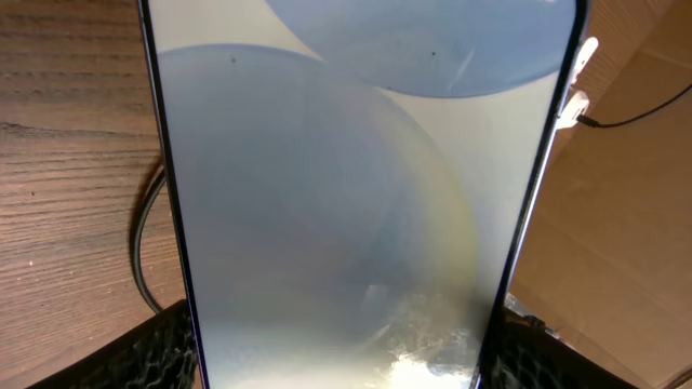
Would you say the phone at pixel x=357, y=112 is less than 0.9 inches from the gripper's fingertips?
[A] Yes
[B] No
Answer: B
